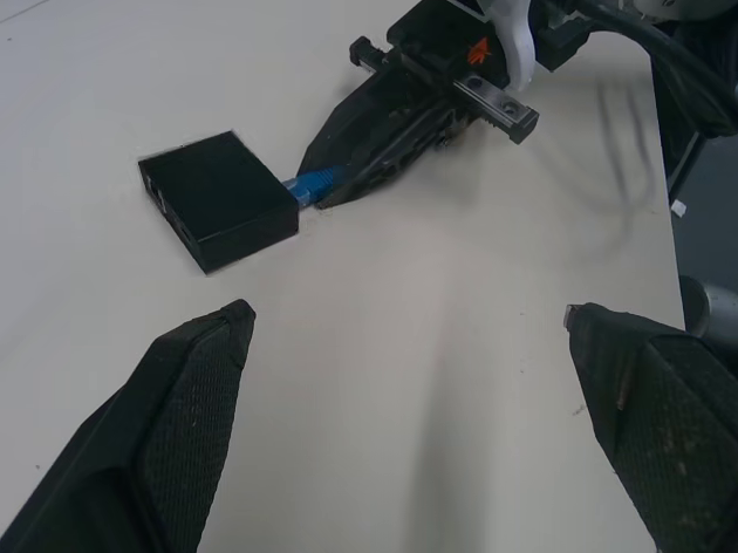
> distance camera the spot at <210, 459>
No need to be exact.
About 8 centimetres.
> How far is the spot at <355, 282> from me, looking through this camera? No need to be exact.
Looks like 19 centimetres.
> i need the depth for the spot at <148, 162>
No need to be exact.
The depth is 20 centimetres.
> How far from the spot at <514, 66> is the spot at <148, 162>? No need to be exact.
Roughly 17 centimetres in a straight line.
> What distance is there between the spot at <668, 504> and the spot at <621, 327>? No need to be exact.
Straight line: 3 centimetres.
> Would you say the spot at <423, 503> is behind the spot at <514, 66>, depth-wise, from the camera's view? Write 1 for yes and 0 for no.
0
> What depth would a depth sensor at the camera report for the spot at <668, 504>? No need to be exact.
I'd estimate 7 centimetres.
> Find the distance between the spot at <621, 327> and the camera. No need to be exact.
Around 8 centimetres.
